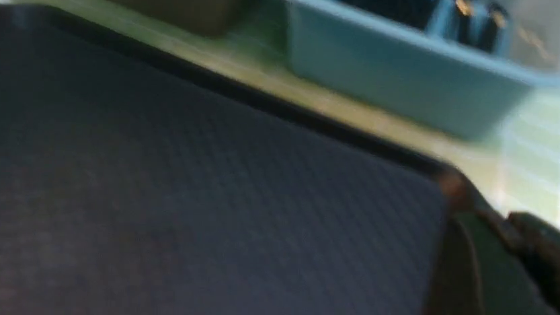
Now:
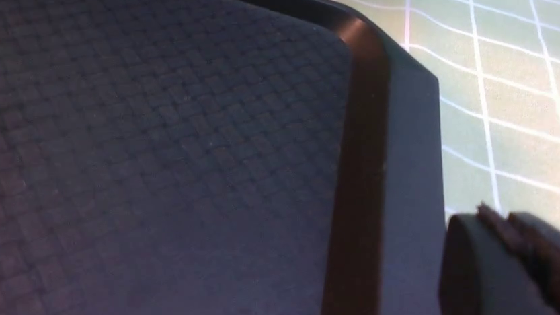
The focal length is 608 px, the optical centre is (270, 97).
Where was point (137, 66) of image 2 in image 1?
[273, 203]
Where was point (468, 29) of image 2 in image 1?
[557, 185]
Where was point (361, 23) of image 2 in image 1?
[456, 176]
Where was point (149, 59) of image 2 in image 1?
[282, 197]
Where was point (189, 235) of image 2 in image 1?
out of view
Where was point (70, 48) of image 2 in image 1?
[226, 184]
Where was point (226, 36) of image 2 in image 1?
[344, 181]
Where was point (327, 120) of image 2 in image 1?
[421, 263]
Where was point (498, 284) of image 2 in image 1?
on the gripper
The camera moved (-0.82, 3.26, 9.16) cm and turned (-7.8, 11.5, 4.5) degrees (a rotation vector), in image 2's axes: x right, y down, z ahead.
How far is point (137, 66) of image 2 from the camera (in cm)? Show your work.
Match in image 1: (273, 203)
Lens distortion: small
With the camera's turn undone = (273, 203) rotated by (7.8, -11.5, -4.5) degrees = (155, 124)
Parallax in y = 124 − 66 = 58 px
Pixels from centre = 124 − 97 = 27 px
Depth = (focal length × move down − pixels from centre × move ahead) ÷ parallax = (608 × 3.26 − 27 × 9.16) ÷ 58 = (1982.08 − 247.32) ÷ 58 = 1734.76 ÷ 58 = 29.9 cm
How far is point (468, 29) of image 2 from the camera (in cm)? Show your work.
Match in image 1: (557, 185)
Lens distortion: small
With the camera's turn undone = (557, 185) rotated by (7.8, -11.5, -4.5) degrees = (420, 82)
Parallax in y = 82 − 29 = 53 px
Pixels from centre = 82 − 97 = -15 px
Depth = (focal length × move down − pixels from centre × move ahead) ÷ parallax = (608 × 3.26 − (-15) × 9.16) ÷ 53 = (1982.08 − (-137.4)) ÷ 53 = 2119.48 ÷ 53 = 40.0 cm
